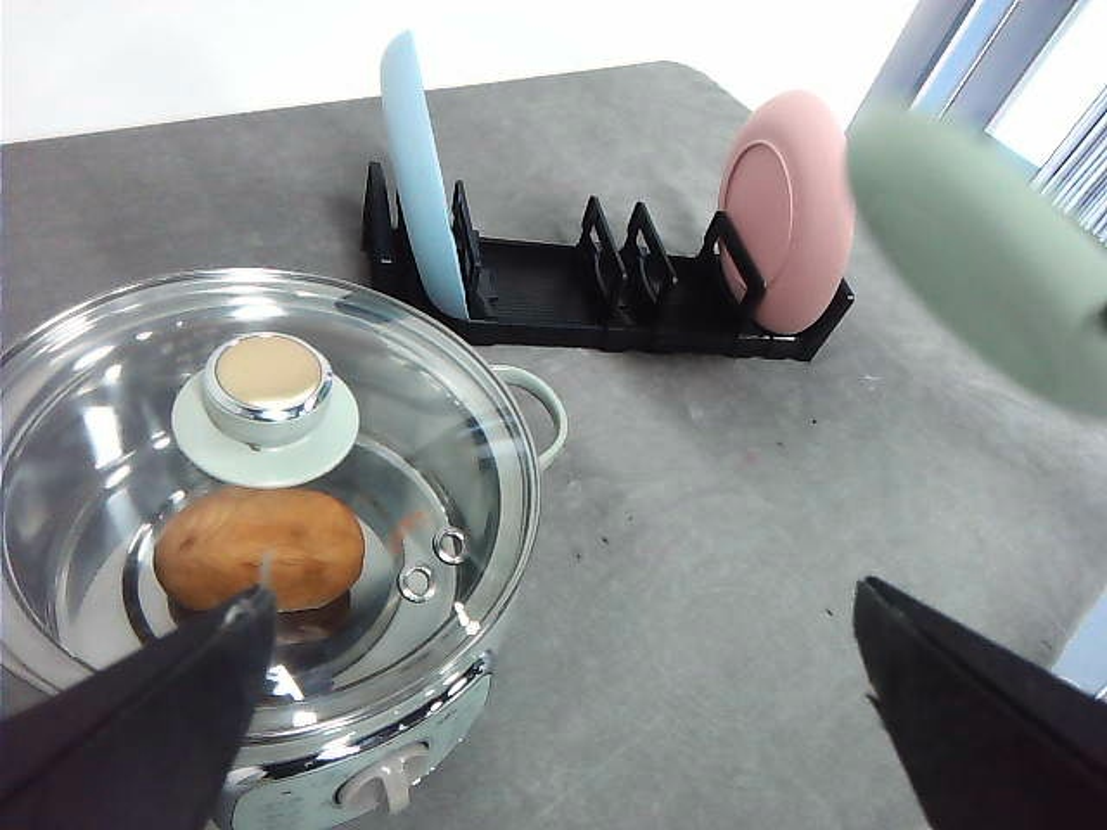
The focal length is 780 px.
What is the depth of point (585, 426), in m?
0.606
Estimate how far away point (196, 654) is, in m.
0.083
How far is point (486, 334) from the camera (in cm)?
62.7
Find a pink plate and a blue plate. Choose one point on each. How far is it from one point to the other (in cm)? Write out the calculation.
Pink plate: at (786, 199), depth ~ 61.5 cm
Blue plate: at (412, 151), depth ~ 48.5 cm
Offset across the image ~ 26.5 cm
Depth offset = 61.5 - 48.5 = 13.0 cm
Total distance = sqrt(offset across the image**2 + depth offset**2) = sqrt(26.5**2 + 13.0**2) = 29.5 cm
